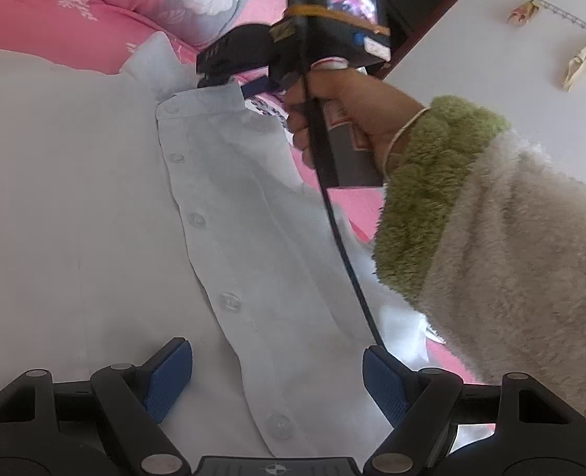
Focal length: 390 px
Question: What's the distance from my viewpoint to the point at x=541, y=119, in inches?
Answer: I'd say 53.6 in.

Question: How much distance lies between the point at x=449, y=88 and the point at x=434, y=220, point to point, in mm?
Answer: Looks like 1812 mm.

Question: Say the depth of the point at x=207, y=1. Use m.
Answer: Roughly 0.538 m.

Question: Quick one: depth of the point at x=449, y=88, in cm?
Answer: 172.2 cm or so.

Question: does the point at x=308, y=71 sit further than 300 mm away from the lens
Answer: nope

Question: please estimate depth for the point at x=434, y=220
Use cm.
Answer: The camera is 21.2 cm from the point at x=434, y=220.

